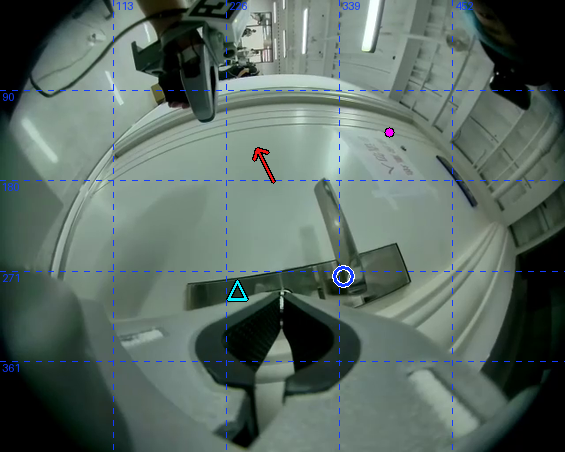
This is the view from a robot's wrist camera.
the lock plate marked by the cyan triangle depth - 155 millimeters.
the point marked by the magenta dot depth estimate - 402 millimeters.
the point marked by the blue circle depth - 113 millimeters.
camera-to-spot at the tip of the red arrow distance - 303 millimeters.
